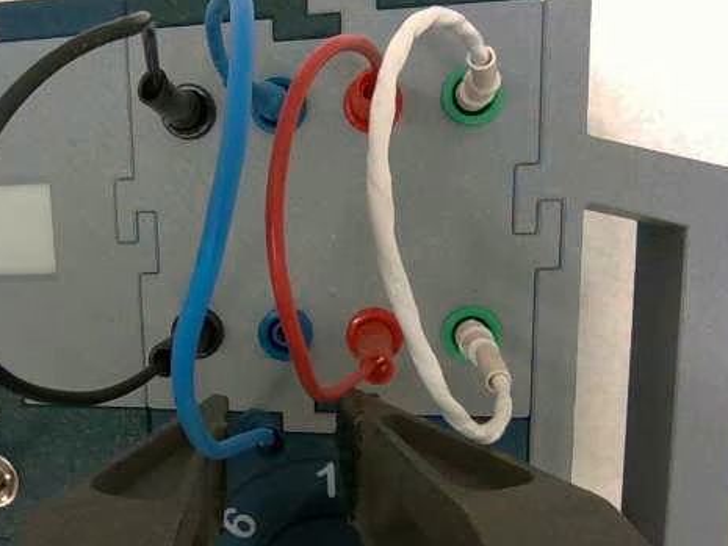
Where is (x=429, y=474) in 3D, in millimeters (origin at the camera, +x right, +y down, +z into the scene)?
(9, 28, 95)

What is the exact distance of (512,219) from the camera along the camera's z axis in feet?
0.552

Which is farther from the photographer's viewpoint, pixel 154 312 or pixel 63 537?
pixel 154 312

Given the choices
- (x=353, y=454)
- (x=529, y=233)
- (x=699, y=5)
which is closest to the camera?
(x=353, y=454)

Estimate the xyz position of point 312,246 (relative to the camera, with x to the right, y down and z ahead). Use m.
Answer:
(-0.014, -0.007, 0.169)

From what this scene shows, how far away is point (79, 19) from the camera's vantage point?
163 millimetres

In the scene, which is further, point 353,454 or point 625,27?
point 625,27

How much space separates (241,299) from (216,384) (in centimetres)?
2.4

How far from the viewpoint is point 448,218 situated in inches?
6.61

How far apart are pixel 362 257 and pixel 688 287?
7.5 centimetres

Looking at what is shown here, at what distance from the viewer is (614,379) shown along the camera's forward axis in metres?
0.262

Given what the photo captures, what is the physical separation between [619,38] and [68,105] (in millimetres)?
186

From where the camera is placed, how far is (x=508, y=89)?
164mm

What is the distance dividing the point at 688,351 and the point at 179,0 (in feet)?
0.488

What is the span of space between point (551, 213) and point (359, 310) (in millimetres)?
51

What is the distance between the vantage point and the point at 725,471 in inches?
6.88

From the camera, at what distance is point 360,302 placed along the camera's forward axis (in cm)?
17.1

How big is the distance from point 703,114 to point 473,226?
0.419 ft

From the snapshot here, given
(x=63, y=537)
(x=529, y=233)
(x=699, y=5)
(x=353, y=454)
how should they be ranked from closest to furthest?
(x=63, y=537) → (x=353, y=454) → (x=529, y=233) → (x=699, y=5)

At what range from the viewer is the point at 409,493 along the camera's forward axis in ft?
0.330

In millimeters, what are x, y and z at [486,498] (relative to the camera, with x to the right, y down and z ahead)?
(15, 29, 89)

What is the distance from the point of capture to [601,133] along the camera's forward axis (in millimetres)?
251

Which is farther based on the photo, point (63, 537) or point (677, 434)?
point (677, 434)
